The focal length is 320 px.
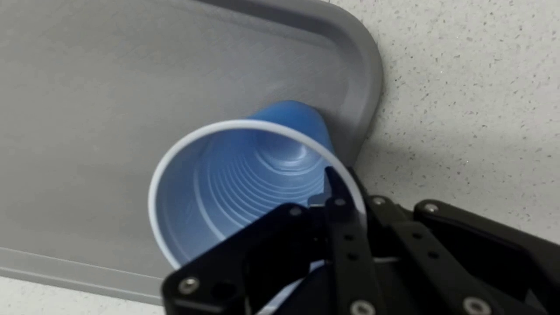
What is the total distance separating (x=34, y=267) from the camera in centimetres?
31.6

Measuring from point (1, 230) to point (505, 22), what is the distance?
465 mm

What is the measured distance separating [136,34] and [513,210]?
0.353m

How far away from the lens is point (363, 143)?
26.9cm

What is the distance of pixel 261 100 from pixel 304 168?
6.3cm

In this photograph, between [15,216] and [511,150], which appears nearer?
[511,150]

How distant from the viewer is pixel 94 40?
23.5 centimetres

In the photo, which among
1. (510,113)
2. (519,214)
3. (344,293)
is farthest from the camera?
(519,214)

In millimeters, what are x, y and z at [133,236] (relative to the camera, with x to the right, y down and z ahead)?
(-143, 79, 305)

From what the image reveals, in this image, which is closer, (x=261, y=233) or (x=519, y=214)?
(x=261, y=233)

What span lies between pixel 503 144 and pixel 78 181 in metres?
0.366

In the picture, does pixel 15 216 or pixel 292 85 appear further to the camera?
pixel 15 216

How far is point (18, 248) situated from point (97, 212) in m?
0.097

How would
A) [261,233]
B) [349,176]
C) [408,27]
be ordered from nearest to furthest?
1. [261,233]
2. [349,176]
3. [408,27]

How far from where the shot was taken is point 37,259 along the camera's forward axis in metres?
0.315

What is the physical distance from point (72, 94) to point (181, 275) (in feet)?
0.745

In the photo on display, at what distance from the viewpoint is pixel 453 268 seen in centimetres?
8.2

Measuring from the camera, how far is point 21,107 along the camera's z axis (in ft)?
0.838

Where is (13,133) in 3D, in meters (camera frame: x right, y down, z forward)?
(-0.222, -0.017, 0.264)

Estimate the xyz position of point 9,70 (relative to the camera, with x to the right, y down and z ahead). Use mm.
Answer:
(-208, -63, 244)

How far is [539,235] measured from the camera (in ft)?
0.998

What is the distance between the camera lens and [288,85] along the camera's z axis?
0.809 feet

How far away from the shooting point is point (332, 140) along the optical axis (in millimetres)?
262
